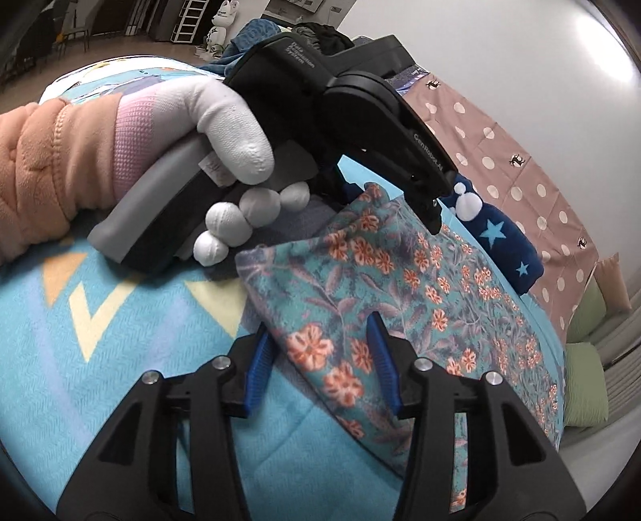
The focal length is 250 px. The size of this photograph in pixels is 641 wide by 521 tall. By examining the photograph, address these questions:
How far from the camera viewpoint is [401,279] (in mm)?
170

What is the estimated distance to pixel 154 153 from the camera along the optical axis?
8.4 centimetres

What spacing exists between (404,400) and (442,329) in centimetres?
11.4

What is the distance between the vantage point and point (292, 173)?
0.12 meters

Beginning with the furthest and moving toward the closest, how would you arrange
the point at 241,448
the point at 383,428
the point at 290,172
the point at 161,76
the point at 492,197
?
the point at 492,197, the point at 161,76, the point at 290,172, the point at 383,428, the point at 241,448

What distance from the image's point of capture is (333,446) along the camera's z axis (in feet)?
0.28

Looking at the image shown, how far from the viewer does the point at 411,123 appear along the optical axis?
10.2 cm

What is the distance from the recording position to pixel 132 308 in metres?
0.09

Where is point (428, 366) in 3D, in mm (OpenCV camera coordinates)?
(39, 40, 76)

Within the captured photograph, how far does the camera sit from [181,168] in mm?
91

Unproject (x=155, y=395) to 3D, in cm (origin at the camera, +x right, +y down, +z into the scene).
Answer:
(-5.3, 4.5, 5.6)

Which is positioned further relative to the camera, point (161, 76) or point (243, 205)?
point (161, 76)

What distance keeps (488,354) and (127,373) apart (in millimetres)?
254

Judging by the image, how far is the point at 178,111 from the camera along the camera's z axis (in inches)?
3.06

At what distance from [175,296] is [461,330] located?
19.9cm

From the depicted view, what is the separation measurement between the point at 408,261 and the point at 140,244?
0.18m

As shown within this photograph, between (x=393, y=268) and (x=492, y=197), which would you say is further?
(x=492, y=197)
